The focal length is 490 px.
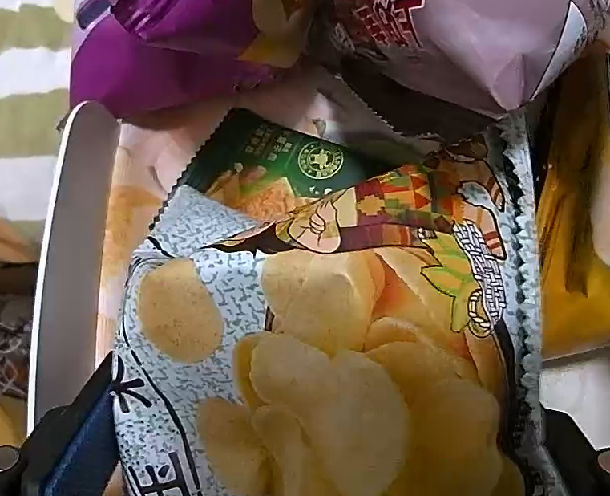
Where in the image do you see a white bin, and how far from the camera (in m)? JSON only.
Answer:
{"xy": [47, 286], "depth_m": 0.114}

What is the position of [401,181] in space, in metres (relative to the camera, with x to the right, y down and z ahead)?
(0.018, -0.012, 0.092)

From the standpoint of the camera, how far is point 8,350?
852mm

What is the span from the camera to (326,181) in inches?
5.36

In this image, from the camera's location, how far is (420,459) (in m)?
0.07

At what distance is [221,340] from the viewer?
88mm

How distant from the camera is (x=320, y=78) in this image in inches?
6.12

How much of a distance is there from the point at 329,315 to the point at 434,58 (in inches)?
1.79

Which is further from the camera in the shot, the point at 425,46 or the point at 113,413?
the point at 113,413

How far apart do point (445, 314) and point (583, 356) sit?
8.3 centimetres

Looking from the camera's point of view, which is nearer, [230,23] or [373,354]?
[373,354]

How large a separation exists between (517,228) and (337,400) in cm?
4.2

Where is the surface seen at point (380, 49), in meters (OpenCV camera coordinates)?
(0.014, -0.036, 0.085)

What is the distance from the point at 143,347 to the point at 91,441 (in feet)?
0.07

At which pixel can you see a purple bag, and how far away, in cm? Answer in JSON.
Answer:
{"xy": [183, 5], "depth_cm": 9.6}

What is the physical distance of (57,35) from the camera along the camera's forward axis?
514 millimetres

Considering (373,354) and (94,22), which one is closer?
(373,354)

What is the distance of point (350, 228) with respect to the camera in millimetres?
88

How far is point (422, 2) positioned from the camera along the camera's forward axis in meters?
0.07

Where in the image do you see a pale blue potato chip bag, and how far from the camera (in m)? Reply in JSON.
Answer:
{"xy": [352, 406], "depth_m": 0.076}
